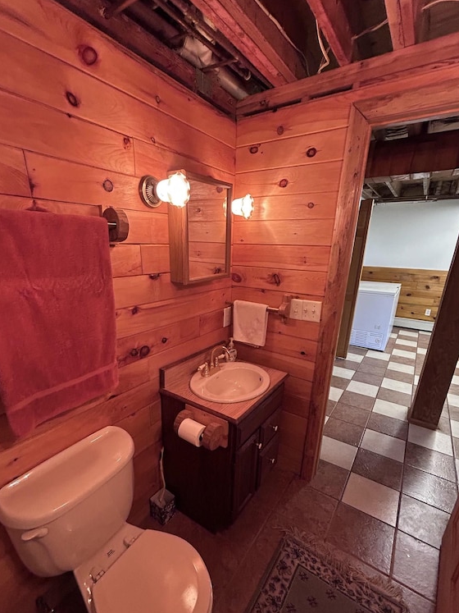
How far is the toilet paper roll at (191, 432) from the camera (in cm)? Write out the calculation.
Opposite edges: (178, 426), (202, 437)
Actual size ≈ 12.0 cm
Size in the image = √((202 − 178)² + (437 − 426)²) = 26 px
Focal length ≈ 280 px
Depth = focal length × actual size ÷ size in the image = 280 × 12.0 ÷ 26 = 129.2 cm
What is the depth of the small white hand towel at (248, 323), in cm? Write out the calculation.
Opposite edges: (250, 301), (250, 345)
Actual size ≈ 28.0 cm
Size in the image = 345 − 301 = 44 px
Depth = focal length × actual size ÷ size in the image = 280 × 28.0 ÷ 44 = 178.2 cm
